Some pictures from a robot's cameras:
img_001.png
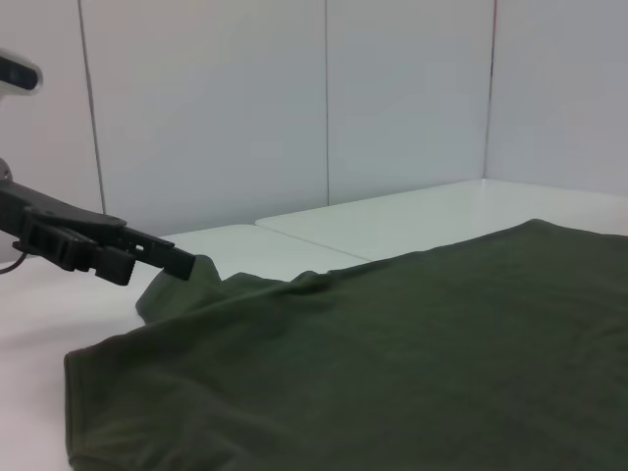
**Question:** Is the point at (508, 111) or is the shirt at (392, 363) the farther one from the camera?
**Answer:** That's the point at (508, 111).

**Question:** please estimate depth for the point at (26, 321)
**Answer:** The depth is 55.7 cm.

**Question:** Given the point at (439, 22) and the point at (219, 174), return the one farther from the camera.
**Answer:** The point at (439, 22) lies farther out.

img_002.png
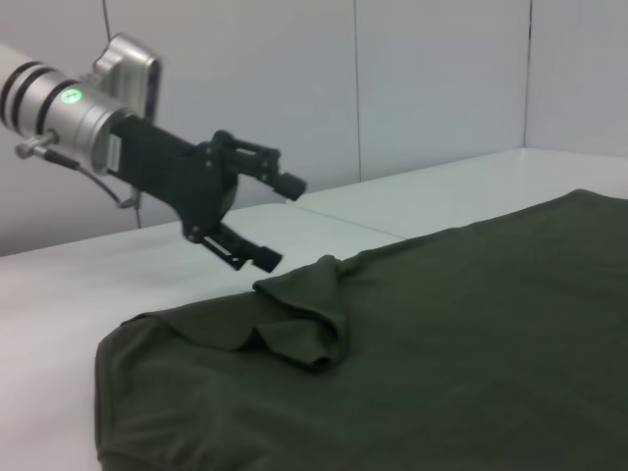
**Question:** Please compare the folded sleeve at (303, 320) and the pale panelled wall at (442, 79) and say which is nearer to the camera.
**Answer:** The folded sleeve is closer.

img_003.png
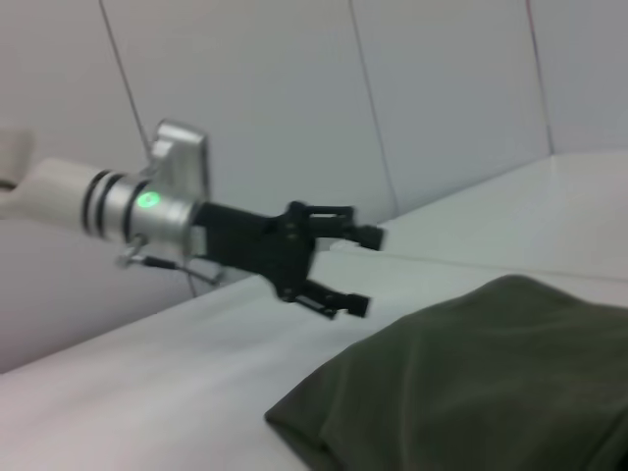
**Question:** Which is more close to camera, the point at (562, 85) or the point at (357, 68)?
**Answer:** The point at (357, 68) is in front.

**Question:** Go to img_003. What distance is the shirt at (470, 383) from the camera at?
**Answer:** About 41.4 cm from the camera.

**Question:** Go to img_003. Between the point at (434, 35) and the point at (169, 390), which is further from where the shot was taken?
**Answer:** The point at (434, 35) is more distant.

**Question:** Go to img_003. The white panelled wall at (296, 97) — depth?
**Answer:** Close to 95.5 cm.

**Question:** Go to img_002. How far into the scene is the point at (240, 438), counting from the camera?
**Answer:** 33.4 cm or so.

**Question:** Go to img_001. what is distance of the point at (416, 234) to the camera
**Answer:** 84.6 cm, roughly.

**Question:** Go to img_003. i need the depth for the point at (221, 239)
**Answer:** I'd say 50.5 cm.

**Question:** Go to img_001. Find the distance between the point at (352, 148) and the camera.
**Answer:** I'd say 110.1 cm.

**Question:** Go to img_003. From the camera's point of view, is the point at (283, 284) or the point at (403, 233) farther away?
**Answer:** My answer is the point at (403, 233).

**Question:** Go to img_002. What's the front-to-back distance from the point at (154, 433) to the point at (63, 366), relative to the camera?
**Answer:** Roughly 9.7 cm.

